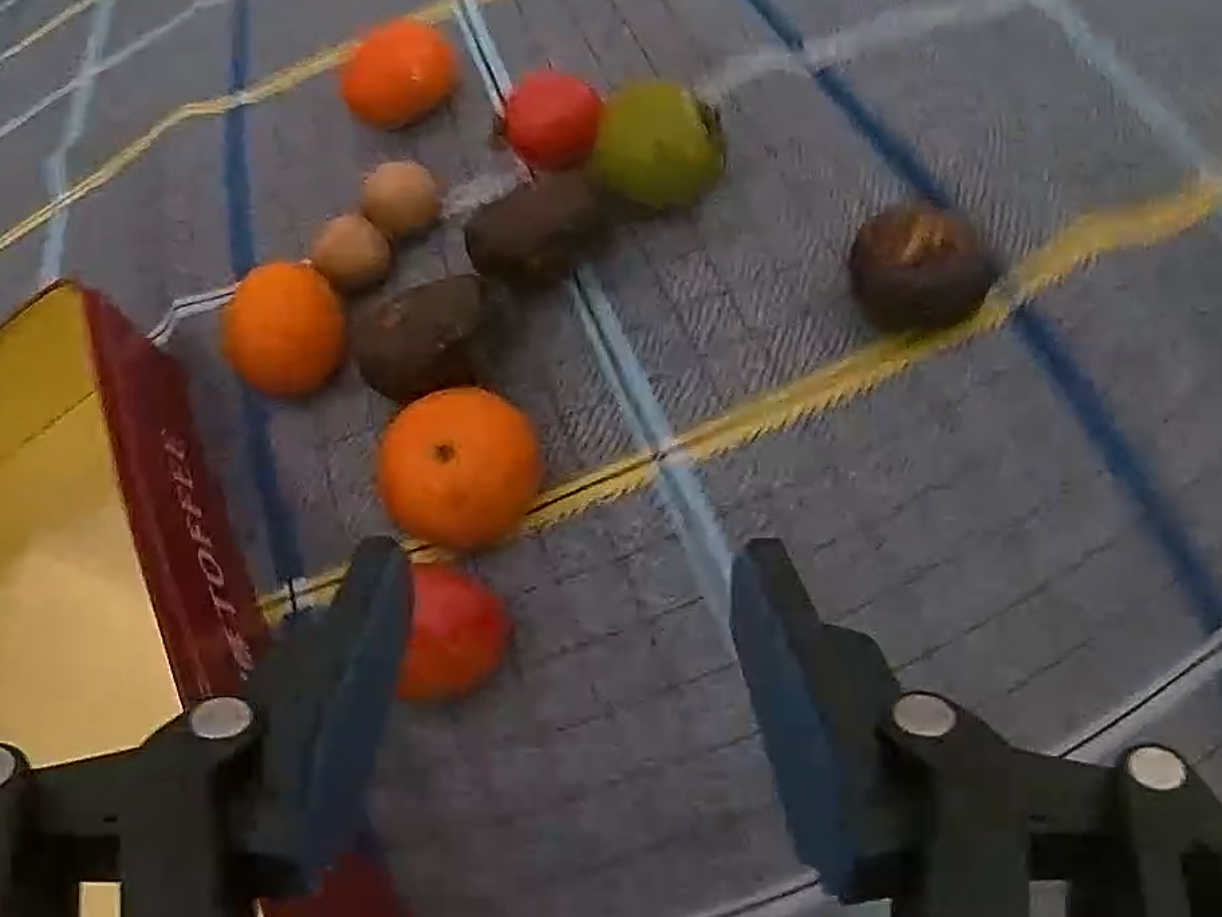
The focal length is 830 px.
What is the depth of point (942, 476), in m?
0.18
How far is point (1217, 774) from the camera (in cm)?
12.6
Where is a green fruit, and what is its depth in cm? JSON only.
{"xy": [657, 148], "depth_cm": 21.3}
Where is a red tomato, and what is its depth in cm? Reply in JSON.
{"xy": [462, 625], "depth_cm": 16.7}
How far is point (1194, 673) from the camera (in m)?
0.14
